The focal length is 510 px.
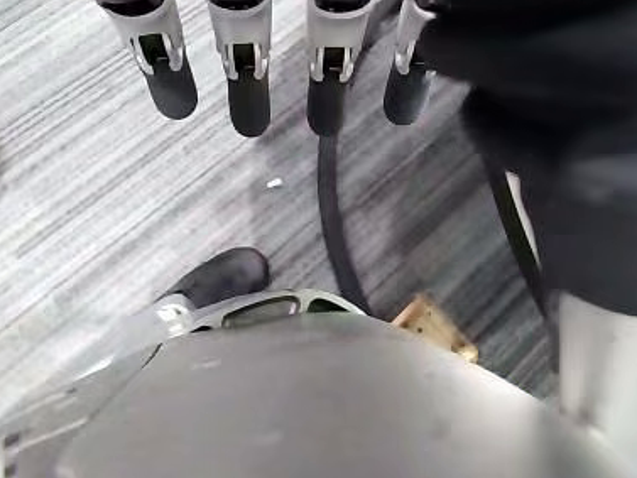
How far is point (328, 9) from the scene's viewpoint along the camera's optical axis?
14.1cm

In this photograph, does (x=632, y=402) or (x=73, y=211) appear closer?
(x=632, y=402)

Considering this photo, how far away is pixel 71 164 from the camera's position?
1.825 ft

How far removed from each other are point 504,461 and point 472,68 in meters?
0.07

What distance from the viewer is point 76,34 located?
22.91 inches

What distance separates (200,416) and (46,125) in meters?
0.54

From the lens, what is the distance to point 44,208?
54.4 cm

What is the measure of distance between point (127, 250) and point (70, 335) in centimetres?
10.5

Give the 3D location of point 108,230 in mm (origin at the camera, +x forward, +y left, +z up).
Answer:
(552, 229, 9)

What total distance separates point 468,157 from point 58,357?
52.1 centimetres

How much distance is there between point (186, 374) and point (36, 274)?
0.46m

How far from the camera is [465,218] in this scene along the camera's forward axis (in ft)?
2.05

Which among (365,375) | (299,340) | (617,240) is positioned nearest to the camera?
(617,240)

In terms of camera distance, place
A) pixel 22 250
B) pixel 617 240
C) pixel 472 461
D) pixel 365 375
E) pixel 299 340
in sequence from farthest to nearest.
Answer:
pixel 22 250 → pixel 299 340 → pixel 365 375 → pixel 472 461 → pixel 617 240

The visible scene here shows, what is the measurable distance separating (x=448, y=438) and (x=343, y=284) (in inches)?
18.91

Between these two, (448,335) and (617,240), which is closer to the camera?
(617,240)

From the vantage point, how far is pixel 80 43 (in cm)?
58.2

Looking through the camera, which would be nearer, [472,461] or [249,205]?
[472,461]

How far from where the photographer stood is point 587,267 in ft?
0.23

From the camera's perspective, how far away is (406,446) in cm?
10.0

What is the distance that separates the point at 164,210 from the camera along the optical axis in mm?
567

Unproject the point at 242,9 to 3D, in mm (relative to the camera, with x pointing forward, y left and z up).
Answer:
(139, 21, 62)

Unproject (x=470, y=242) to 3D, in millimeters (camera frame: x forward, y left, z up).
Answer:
(623, -184, -5)
